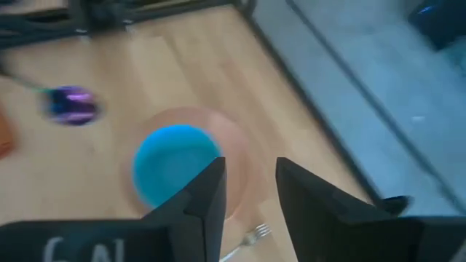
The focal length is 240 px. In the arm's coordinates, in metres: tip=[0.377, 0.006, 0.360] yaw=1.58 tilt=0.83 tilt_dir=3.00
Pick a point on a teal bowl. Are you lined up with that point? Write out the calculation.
Teal bowl: at (178, 149)
Where the gripper would land, going straight down: (204, 229)
Error right in the image: about -0.061 m
Error up in the image: about 0.142 m
Image right, in the arm's axes = (cos(yaw), sin(yaw)) = (cos(1.58), sin(1.58)) = (-0.009, 1.000)
Image up, in the arm's axes = (-sin(yaw), cos(yaw)) = (-1.000, -0.009)
Move = error right * image right + error up * image up = -0.061 * (-0.009, 1.000) + 0.142 * (-1.000, -0.009) = (-0.141, -0.062) m
New position = tip + move = (0.377, 0.006) + (-0.141, -0.062) = (0.236, -0.056) m
Distance to move = sqrt((-0.141)^2 + (-0.062)^2) = 0.154 m
Lined up (within 0.02 m)? 0.154 >= 0.02, so no
